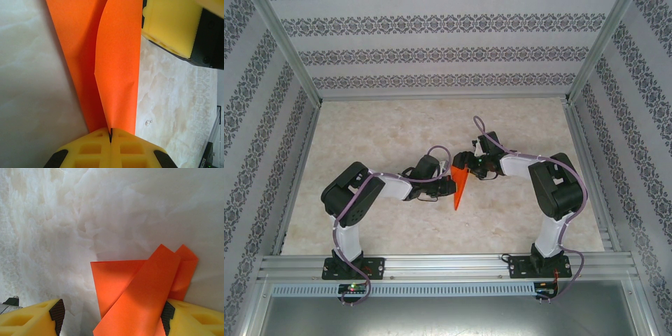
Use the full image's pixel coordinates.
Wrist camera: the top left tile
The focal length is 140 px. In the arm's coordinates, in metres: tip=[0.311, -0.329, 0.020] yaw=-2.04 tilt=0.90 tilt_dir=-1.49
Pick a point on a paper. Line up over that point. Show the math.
Paper: pixel (117, 63)
Going straight down, the gripper lands at: (105, 133)
Offset right in the image ≈ 0.003 m
Offset up in the image ≈ 0.050 m
Image right, in the arm's axes = (cos(yaw), sin(yaw)) = (cos(-2.04), sin(-2.04)) = (-0.452, -0.892)
Image up, in the arm's axes = (-sin(yaw), cos(yaw)) = (0.892, -0.452)
Move = offset right × image right + offset up × image up = 0.003 × (-0.452, -0.892) + 0.050 × (0.892, -0.452) = (0.043, -0.025) m
Target = tip + move = (0.311, -0.329) + (0.043, -0.025) = (0.354, -0.354) m
Length of the move = √(0.043² + (-0.025)²) = 0.050 m
Already lined up (within 0.02 m)? 0.050 ≥ 0.02, so no
